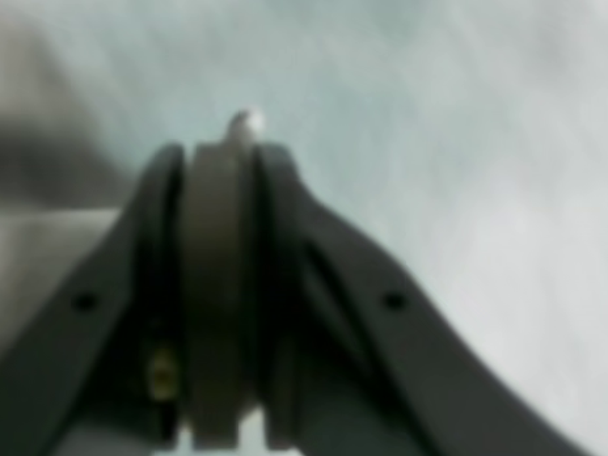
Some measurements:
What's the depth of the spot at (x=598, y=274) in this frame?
Looks like 20.6 cm.
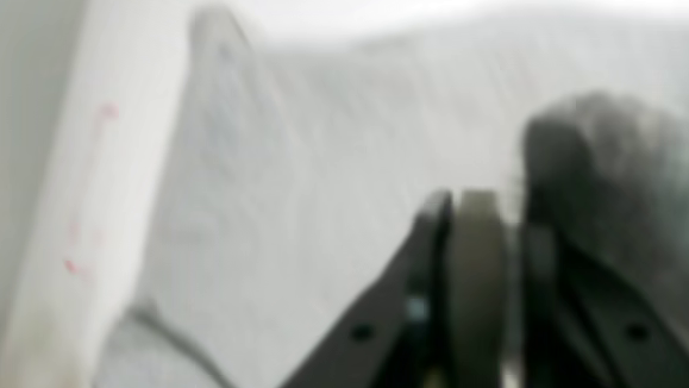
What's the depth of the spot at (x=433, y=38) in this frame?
Looks like 30.6 cm.
